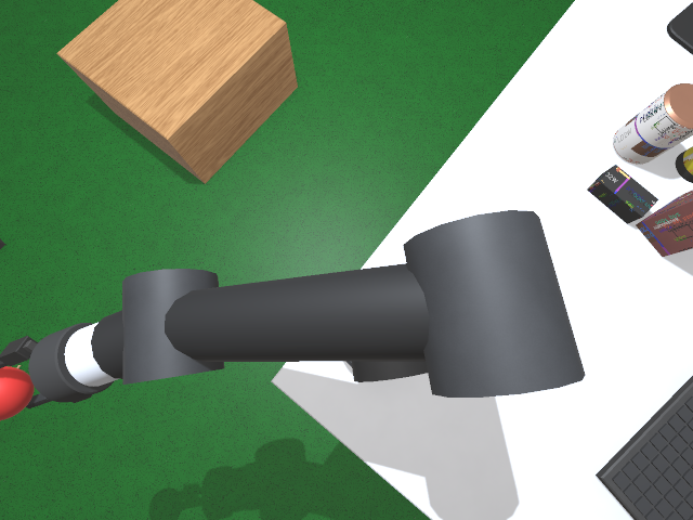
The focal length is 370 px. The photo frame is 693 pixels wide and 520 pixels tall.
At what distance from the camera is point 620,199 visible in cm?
56.7

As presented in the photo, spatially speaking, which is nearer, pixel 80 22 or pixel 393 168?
pixel 393 168

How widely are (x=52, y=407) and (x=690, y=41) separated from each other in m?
1.95

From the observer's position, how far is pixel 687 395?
516mm

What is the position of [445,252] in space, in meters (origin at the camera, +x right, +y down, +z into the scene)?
(0.061, -0.004, 0.224)

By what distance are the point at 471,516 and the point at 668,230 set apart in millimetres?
501

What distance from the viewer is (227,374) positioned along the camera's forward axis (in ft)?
4.18

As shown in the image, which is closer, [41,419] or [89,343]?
[89,343]

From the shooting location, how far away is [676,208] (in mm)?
517

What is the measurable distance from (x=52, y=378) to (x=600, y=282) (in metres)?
0.73

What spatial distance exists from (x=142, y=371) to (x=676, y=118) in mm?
738

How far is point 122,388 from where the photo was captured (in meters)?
1.26

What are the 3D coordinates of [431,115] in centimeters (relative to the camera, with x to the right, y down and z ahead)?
(35.3, -60.0, 151.8)

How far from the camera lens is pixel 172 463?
1.21m

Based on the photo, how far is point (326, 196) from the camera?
143.1 centimetres

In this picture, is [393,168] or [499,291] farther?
[393,168]

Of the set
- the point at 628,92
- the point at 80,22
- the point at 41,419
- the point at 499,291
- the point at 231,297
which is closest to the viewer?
the point at 499,291

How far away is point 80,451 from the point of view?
3.986 feet

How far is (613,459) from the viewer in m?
0.50

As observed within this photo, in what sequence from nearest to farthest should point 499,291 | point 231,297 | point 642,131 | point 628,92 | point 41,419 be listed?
point 499,291, point 231,297, point 642,131, point 628,92, point 41,419

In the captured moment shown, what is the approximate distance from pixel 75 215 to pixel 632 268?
5.645 ft

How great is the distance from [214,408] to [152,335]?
103.9 centimetres

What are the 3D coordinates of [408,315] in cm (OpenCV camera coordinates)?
(4.1, 3.7, 24.0)
